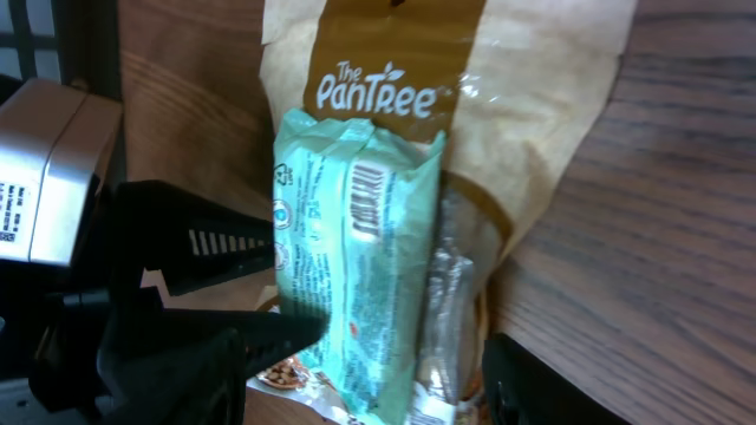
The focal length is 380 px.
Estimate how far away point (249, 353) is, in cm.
14.4
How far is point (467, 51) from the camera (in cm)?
13.1
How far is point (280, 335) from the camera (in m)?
0.149
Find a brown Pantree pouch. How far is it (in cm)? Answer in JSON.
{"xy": [487, 70], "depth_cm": 13.0}
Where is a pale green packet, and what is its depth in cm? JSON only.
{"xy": [356, 181], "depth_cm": 13.2}
